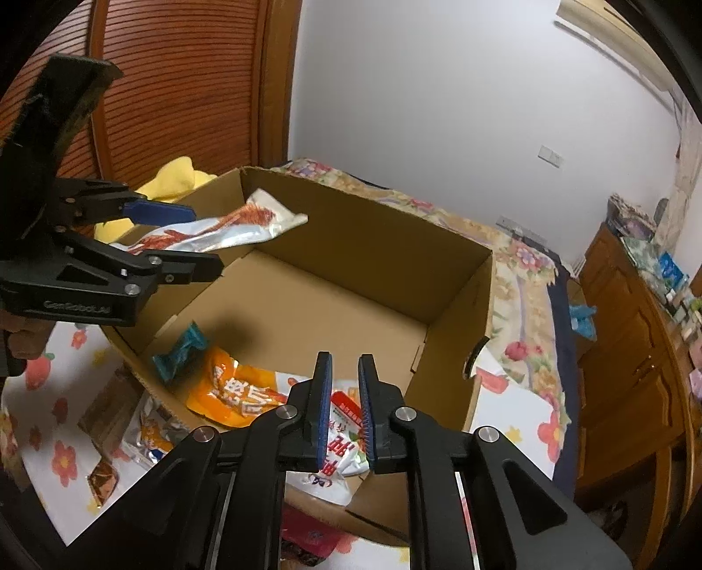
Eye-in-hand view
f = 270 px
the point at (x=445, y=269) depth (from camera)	0.257 m
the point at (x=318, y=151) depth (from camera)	2.031 m
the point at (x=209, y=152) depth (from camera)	0.879 m
